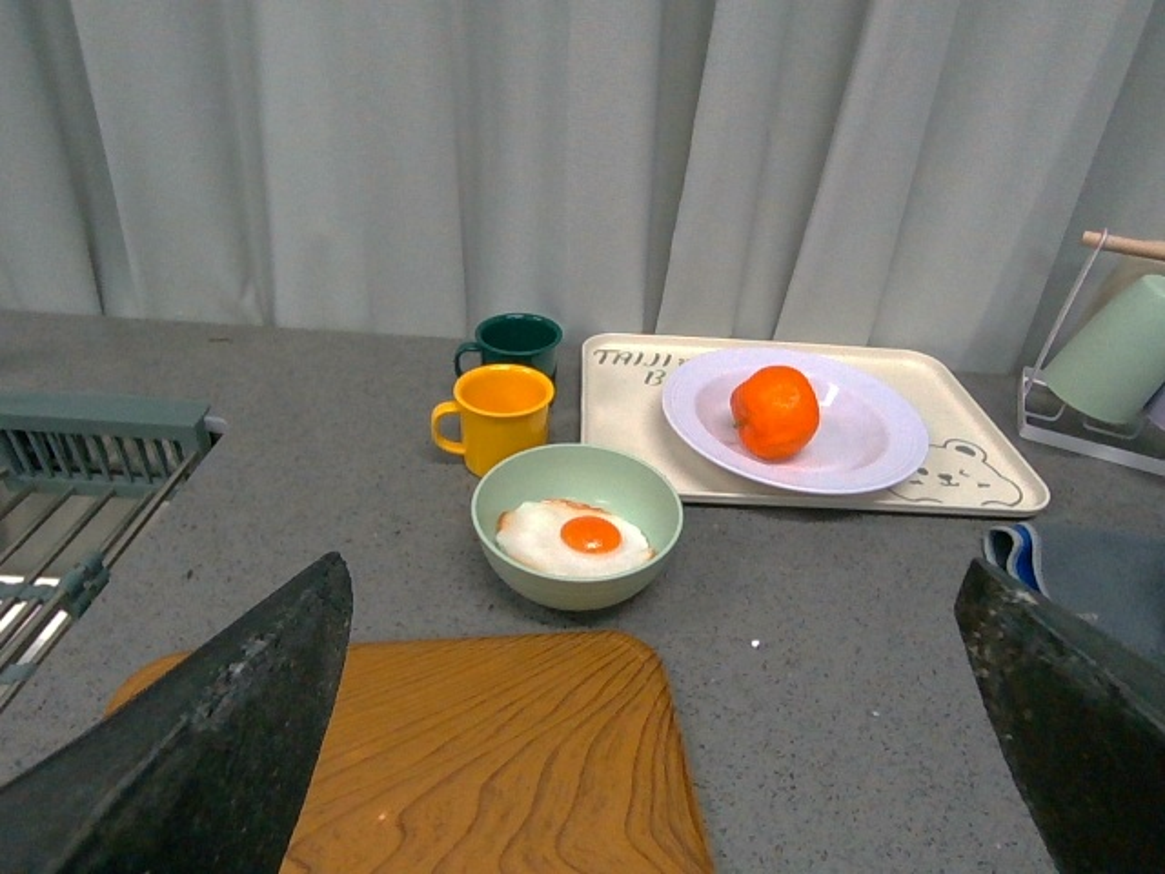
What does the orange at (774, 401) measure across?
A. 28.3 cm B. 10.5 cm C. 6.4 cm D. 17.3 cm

C

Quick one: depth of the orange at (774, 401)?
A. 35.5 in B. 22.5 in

B

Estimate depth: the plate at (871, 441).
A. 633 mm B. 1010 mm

A

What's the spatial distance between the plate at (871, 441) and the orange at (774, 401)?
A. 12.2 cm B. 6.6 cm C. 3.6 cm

A

